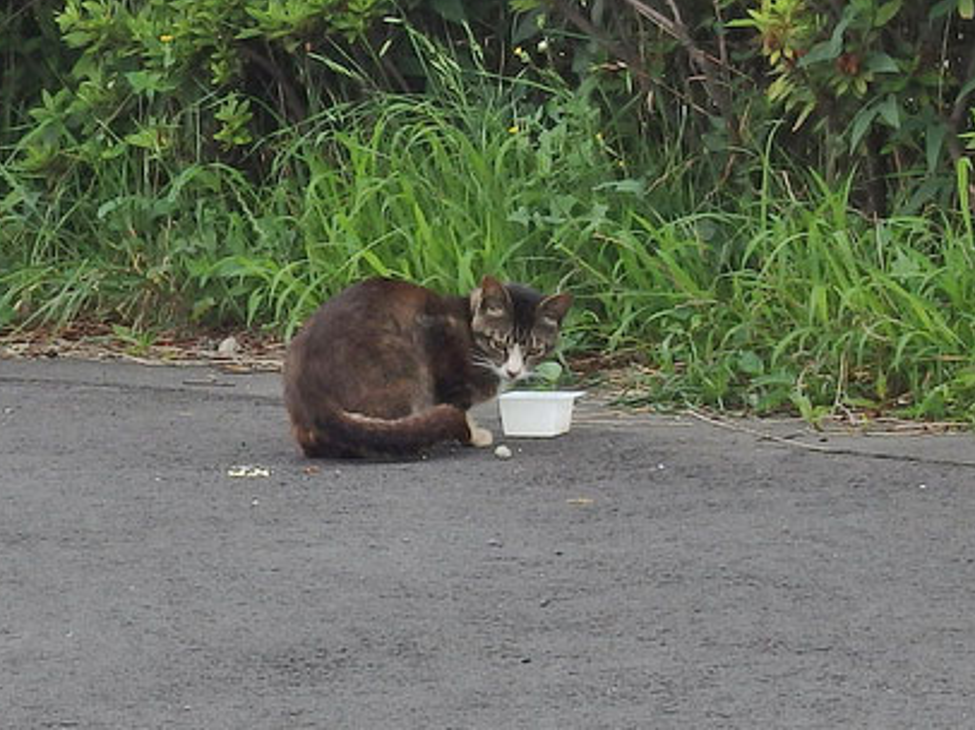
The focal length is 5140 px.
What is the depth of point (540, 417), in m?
6.62
